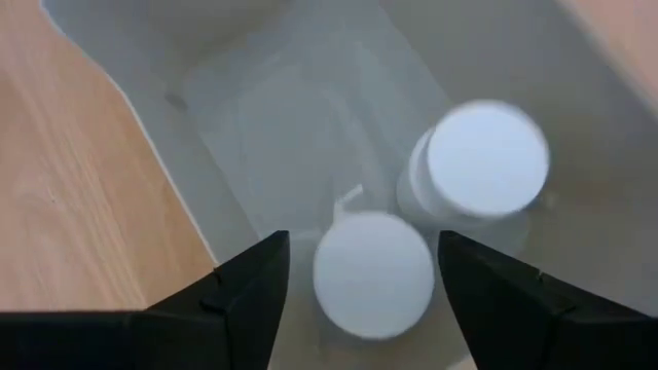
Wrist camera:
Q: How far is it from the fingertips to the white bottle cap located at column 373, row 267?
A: Approx. 15 mm
